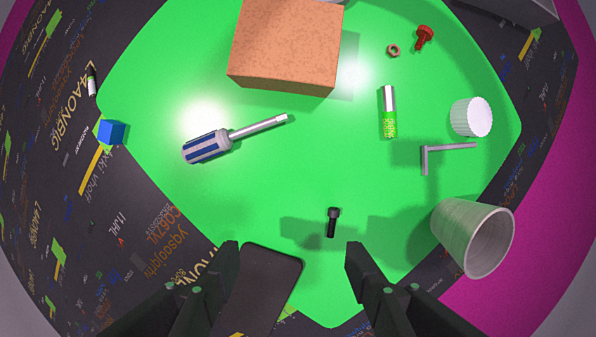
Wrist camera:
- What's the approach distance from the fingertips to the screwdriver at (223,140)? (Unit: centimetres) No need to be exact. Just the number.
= 5
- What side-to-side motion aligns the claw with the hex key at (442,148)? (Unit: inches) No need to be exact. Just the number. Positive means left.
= -6
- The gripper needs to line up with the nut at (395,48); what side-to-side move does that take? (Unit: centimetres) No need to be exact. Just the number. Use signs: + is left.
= -11
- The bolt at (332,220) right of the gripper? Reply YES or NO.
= YES.
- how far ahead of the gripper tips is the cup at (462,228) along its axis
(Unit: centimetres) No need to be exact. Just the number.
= 1
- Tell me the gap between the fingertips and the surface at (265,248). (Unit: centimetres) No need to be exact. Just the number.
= 8
